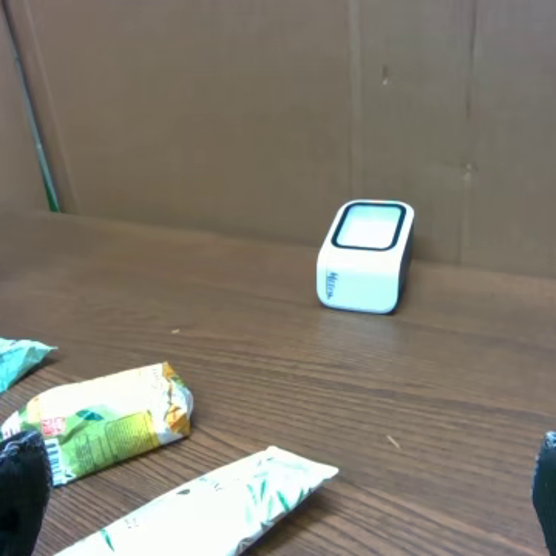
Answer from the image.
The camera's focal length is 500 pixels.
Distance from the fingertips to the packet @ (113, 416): 28.8 cm.
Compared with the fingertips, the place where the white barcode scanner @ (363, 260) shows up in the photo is higher.
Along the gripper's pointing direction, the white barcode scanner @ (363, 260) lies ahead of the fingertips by 40.9 cm.
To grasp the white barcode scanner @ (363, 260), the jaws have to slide right.
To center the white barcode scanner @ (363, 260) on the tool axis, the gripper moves 7.4 cm to the right and 13.0 cm down.
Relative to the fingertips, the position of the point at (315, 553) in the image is lower.
